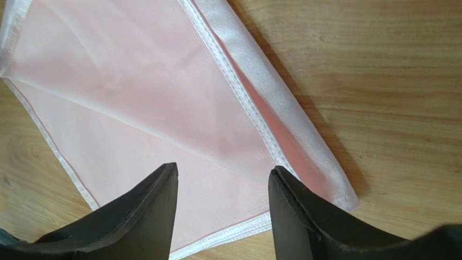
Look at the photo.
Operator: Along the line the hand is pointing, how far ahead of the fingertips does the cloth at x=145, y=82 lie? Answer in a sentence.
Robot: Projected onto the approach axis, the distance from the fingertips to the cloth at x=145, y=82 comes to 8.7 centimetres.
Operator: Estimate the left/right move needed to align the gripper with the cloth at x=145, y=82. Answer in a sentence.
Robot: Seen from the wrist camera, the cloth at x=145, y=82 is offset from the fingertips by 5.1 centimetres left.
